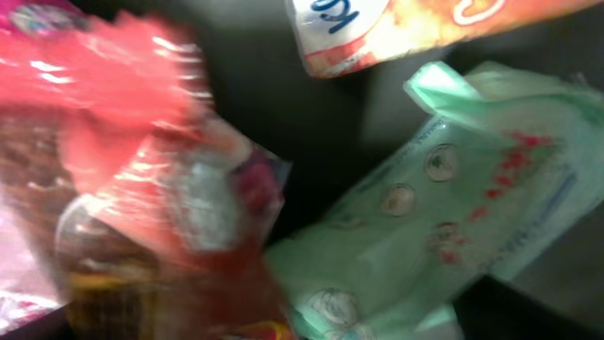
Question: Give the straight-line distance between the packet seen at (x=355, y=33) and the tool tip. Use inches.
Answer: My estimate: 2.8 in.

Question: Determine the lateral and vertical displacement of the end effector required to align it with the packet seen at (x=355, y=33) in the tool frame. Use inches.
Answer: It's 0.5 in to the right and 2.7 in up.

